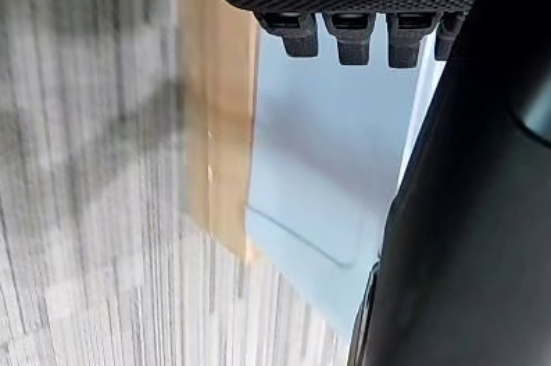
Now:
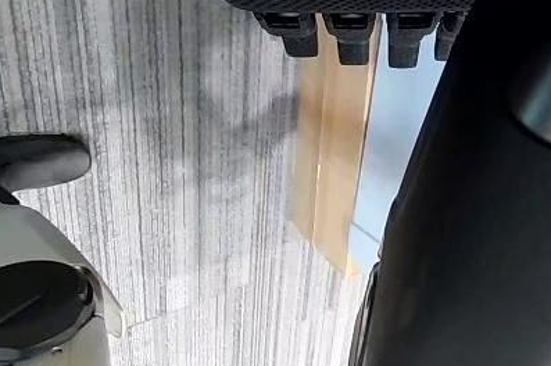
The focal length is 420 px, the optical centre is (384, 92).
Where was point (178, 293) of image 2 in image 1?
[60, 301]
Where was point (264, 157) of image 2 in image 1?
[148, 149]
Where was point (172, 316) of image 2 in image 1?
[56, 327]
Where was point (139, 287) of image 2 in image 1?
[11, 300]
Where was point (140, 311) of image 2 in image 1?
[17, 325]
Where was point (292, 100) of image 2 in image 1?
[175, 88]
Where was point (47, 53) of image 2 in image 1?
out of view
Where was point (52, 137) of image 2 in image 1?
out of view
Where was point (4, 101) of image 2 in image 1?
out of view
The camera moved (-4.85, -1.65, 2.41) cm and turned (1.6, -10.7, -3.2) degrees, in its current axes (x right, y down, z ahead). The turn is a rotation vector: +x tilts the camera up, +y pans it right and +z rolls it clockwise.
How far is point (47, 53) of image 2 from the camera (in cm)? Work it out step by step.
Same point in image 1: out of view, so can't triangulate
Depth ≈ 50.7 cm
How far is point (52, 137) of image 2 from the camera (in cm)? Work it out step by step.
Same point in image 1: out of view, so can't triangulate
Depth ≈ 53.1 cm
